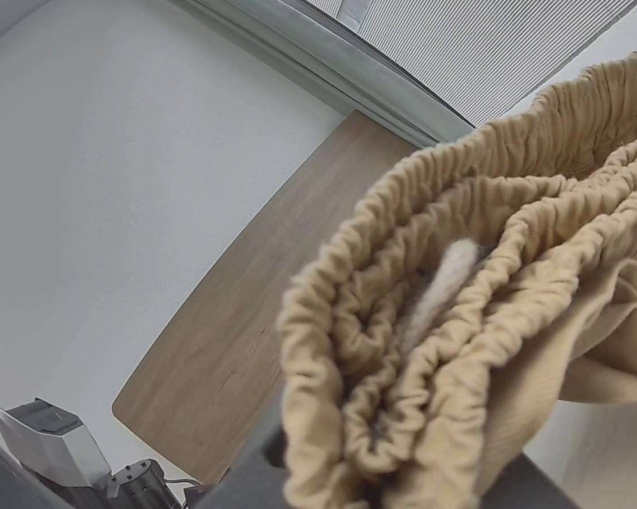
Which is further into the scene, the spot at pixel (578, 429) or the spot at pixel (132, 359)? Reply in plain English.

The spot at pixel (132, 359) is the more distant one.

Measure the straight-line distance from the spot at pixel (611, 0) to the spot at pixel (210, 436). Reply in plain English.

I get 1.747m.

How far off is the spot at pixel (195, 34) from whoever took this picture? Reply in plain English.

Roughly 1.231m.

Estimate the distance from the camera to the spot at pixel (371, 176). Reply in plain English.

1.103m or so.

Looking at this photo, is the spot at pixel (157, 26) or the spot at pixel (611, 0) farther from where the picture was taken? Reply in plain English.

Probably the spot at pixel (157, 26).

